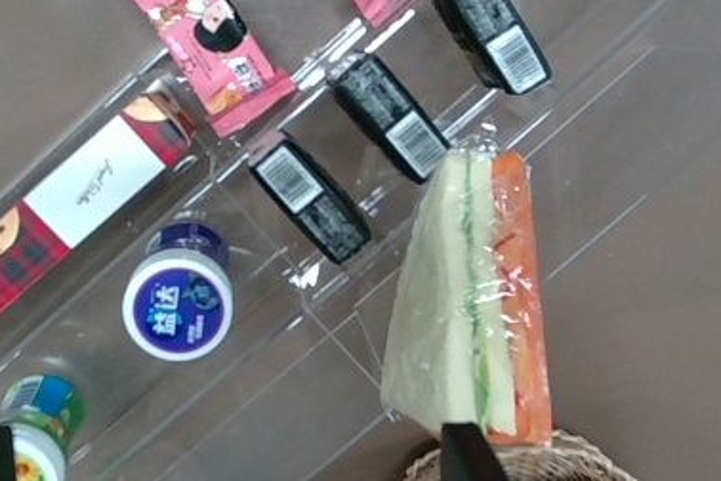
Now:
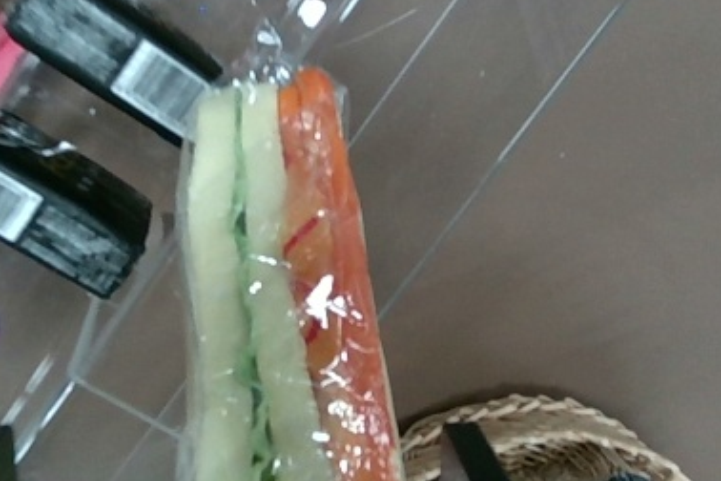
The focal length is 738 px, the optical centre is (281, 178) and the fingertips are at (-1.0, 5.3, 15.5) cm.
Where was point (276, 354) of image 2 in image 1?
[490, 299]
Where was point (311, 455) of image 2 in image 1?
[505, 356]
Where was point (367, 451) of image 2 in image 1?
[532, 363]
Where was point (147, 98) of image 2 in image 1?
[404, 145]
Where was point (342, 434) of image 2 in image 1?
[521, 351]
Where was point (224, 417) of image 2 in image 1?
[459, 326]
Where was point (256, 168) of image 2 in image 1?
[480, 199]
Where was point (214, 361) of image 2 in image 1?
[455, 296]
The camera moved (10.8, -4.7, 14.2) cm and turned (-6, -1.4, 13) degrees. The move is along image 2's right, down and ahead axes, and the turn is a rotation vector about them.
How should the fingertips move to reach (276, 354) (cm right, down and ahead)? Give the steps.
Same point in image 1: (490, 299)
Lens distortion: small
With the camera's turn undone = (490, 299) rotated by (6, 1.4, -13) degrees = (521, 170)
Shift in x = 521 - 276 = 245 px
Pixels from centre = 521 - 281 = 240 px
Depth = (focal length × move right - pixels from centre × move ahead) / shift = (738 × 10.8 - 240 × 14.2) / 245 = (7970.4 - 3408) / 245 = 4562.4 / 245 = 18.6 cm
Right of the camera = (x - centre x) × depth / focal length = (276 - 281) × 18.6 / 738 = -0.1 cm
Down from the camera = (y - centre y) × depth / focal length = (354 - 178) × 18.6 / 738 = 4.4 cm
Offset = (right, down, depth) - fingertips = (-0.1, 4.4, 18.6) - (-1.0, 5.3, 15.5) = (0.9, -0.9, 3.1) cm
Between the fingers? no
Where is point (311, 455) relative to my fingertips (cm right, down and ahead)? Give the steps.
Same point in image 1: (505, 356)
Lens distortion: small
With the camera's turn undone = (505, 356) rotated by (6, 1.4, -13) degrees = (546, 222)
Shift in x = 546 - 311 = 235 px
Pixels from centre = 546 - 281 = 265 px
Depth = (focal length × move right - pixels from centre × move ahead) / shift = (738 × 10.8 - 265 × 14.2) / 235 = (7970.4 - 3763) / 235 = 4207.4 / 235 = 17.9 cm
Right of the camera = (x - centre x) × depth / focal length = (311 - 281) × 17.9 / 738 = 0.7 cm
Down from the camera = (y - centre y) × depth / focal length = (455 - 178) × 17.9 / 738 = 6.7 cm
Offset = (right, down, depth) - fingertips = (0.7, 6.7, 17.9) - (-1.0, 5.3, 15.5) = (1.7, 1.4, 2.4) cm
Between the fingers? no
